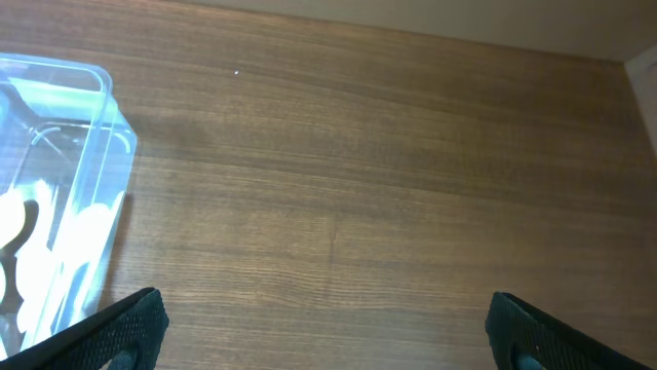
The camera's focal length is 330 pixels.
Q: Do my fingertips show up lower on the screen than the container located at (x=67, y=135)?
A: yes
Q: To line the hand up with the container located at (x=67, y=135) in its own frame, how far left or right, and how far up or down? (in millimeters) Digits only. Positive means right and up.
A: -287, -31
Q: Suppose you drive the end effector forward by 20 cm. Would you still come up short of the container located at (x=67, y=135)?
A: yes
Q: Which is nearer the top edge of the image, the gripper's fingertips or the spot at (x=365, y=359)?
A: the gripper's fingertips
